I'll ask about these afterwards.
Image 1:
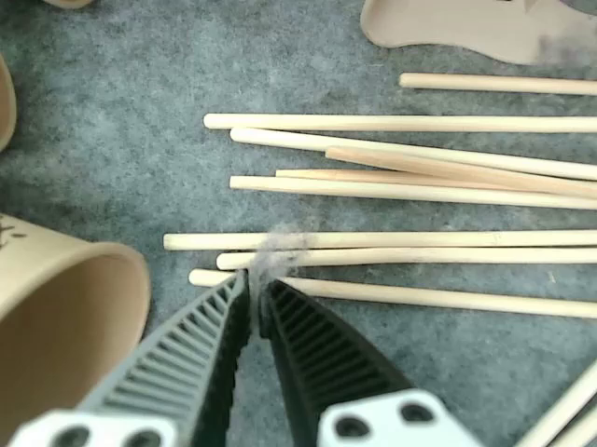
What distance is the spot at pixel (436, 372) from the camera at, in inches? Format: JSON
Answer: {"value_in": 5.4}
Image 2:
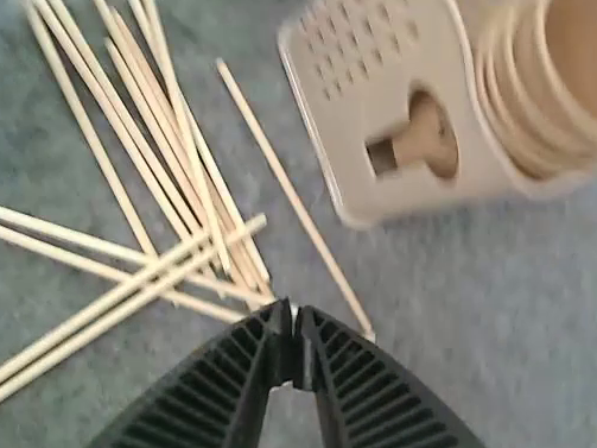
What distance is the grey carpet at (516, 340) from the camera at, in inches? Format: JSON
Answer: {"value_in": 15.8}
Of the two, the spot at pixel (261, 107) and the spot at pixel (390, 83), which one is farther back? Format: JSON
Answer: {"value": "spot at pixel (261, 107)"}
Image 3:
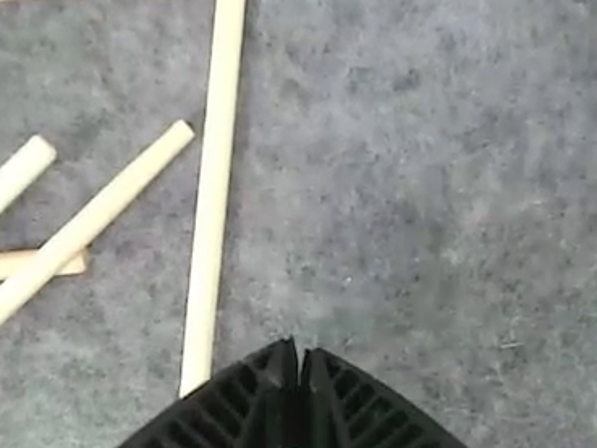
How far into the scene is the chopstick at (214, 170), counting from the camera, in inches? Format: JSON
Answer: {"value_in": 5.8}
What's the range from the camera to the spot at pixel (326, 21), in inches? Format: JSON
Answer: {"value_in": 5.9}
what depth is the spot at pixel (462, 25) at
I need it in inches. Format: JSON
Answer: {"value_in": 5.8}
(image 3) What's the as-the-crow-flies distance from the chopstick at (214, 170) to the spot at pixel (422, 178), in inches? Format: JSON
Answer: {"value_in": 1.7}
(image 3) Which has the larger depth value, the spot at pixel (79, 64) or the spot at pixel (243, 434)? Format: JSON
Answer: {"value": "spot at pixel (79, 64)"}
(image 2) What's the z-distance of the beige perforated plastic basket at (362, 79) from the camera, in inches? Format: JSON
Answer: {"value_in": 11.1}
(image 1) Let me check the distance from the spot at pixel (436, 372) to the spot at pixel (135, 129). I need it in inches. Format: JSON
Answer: {"value_in": 5.0}
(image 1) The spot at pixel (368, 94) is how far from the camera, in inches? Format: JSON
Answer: {"value_in": 5.7}
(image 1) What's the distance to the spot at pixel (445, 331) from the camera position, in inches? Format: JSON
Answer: {"value_in": 5.5}
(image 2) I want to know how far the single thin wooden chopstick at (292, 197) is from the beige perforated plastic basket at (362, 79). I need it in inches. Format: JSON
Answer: {"value_in": 3.6}
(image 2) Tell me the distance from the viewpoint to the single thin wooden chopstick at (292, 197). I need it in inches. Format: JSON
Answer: {"value_in": 13.5}
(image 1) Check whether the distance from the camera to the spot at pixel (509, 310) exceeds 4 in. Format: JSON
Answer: {"value": true}
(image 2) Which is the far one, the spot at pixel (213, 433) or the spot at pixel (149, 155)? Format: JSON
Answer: {"value": "spot at pixel (149, 155)"}
